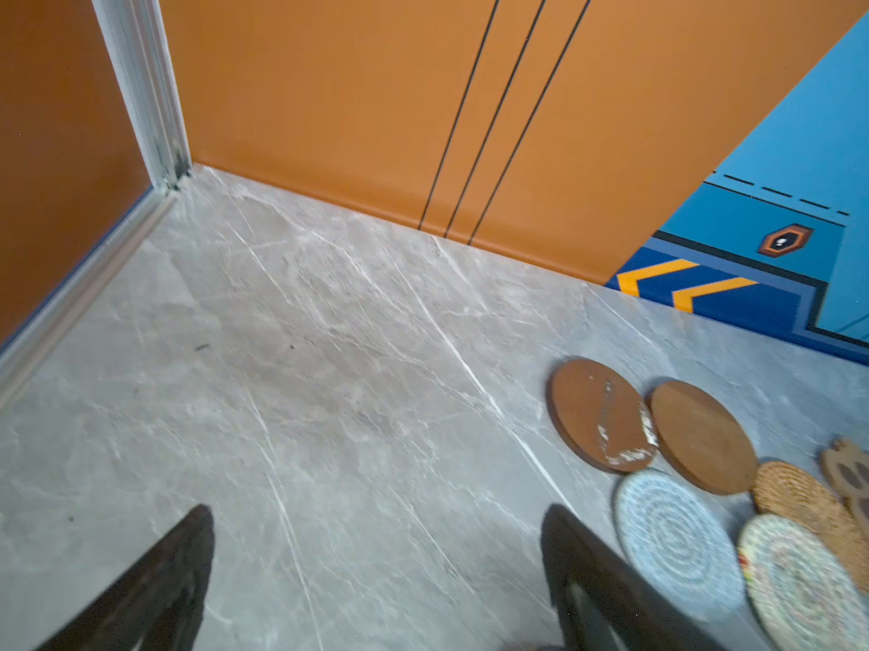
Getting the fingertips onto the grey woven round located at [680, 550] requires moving 10.2 in to the right, 8.5 in down and 5.1 in forward.
